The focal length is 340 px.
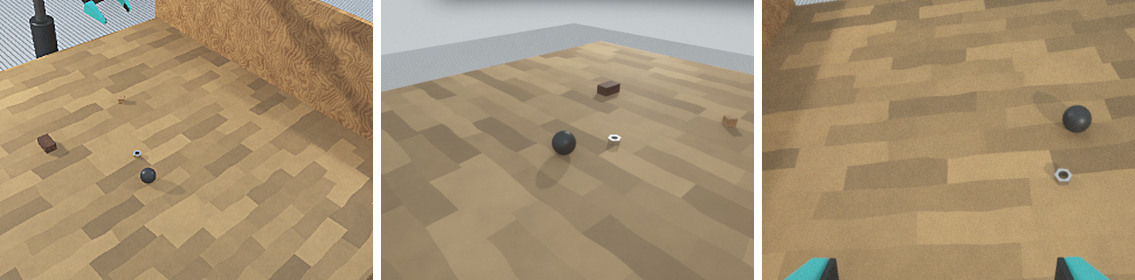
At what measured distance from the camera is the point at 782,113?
2.042 ft

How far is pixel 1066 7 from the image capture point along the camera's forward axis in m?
0.714

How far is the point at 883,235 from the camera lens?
434mm

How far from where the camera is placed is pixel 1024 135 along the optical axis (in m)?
0.507

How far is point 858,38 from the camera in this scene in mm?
753

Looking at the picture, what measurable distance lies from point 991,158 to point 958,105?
0.406 feet

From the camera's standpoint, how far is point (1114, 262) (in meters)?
0.371

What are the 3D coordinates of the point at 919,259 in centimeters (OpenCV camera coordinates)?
(-3.4, 14.2, 40.6)

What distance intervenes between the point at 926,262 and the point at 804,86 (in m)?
0.441

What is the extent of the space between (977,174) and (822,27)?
1.853 ft

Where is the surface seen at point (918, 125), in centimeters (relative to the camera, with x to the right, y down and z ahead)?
(-4.7, -2.4, 55.2)

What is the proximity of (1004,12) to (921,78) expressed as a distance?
0.256 meters

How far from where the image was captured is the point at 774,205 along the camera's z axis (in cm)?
48.9

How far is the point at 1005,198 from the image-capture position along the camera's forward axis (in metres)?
0.442

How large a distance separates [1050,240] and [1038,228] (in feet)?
0.066

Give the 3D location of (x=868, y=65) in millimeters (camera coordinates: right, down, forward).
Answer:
(-158, -149, 682)

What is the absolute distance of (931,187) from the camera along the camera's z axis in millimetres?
470
